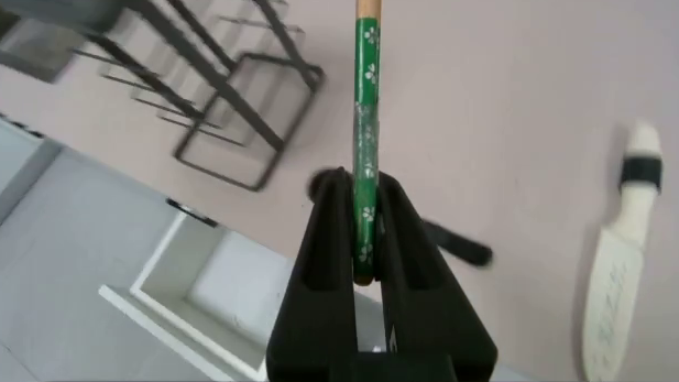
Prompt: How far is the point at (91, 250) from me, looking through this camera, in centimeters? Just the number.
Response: 132.3

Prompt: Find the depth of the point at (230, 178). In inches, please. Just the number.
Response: 13.9

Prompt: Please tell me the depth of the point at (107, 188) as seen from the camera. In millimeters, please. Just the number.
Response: 1367

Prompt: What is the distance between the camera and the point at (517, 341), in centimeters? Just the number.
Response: 24.7

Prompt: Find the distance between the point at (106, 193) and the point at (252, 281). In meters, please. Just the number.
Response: 0.973

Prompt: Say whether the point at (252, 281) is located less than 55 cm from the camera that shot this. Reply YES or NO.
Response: NO

